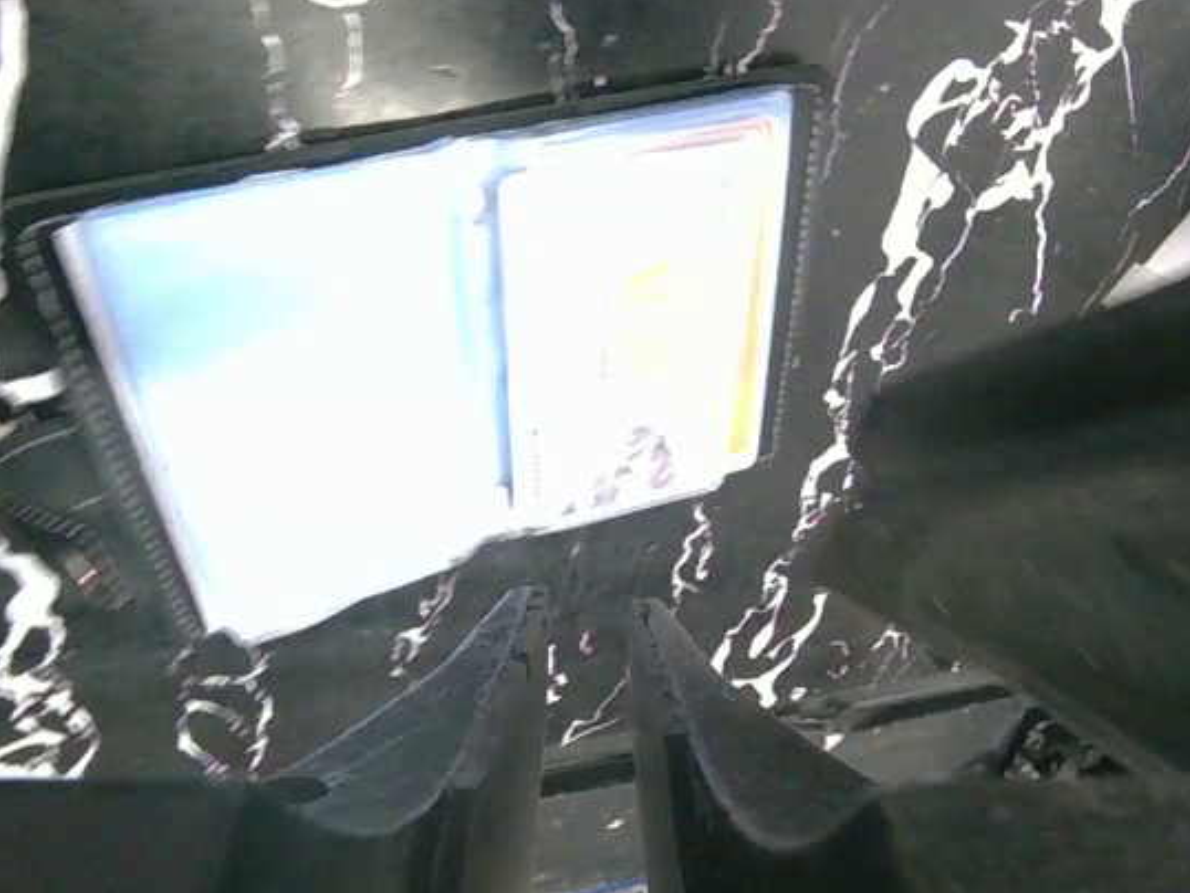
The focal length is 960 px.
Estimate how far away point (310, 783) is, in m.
0.074
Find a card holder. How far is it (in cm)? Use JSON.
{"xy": [383, 323], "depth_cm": 18.3}
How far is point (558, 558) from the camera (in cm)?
25.4
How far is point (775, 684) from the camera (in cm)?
33.8
